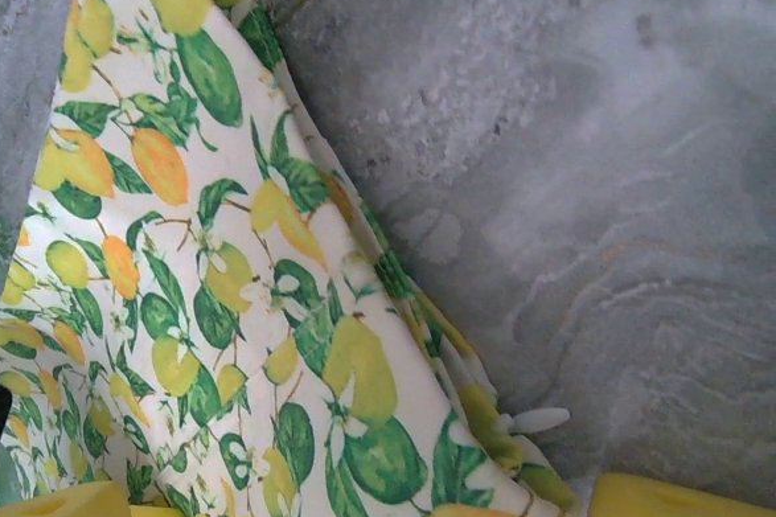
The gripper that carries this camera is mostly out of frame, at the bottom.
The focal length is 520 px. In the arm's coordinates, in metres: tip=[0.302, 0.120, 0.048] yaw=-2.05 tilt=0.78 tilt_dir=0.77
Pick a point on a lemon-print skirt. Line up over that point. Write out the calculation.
Lemon-print skirt: pixel (216, 341)
Where the gripper would land: (394, 482)
Gap right in the image ≈ -0.075 m
Gap up in the image ≈ 0.013 m
Image right, in the arm's axes = (cos(yaw), sin(yaw)) = (cos(-2.05), sin(-2.05)) = (-0.461, -0.887)
Image up, in the arm's axes = (-sin(yaw), cos(yaw)) = (0.887, -0.461)
Move = gap right × image right + gap up × image up = -0.075 × (-0.461, -0.887) + 0.013 × (0.887, -0.461) = (0.046, 0.061) m
Goal = tip + move = (0.302, 0.120) + (0.046, 0.061) = (0.348, 0.181) m
Length of the move = √(0.046² + 0.061²) = 0.076 m
Lined up before moving (within 0.02 m)? 0.076 ≥ 0.02, so no
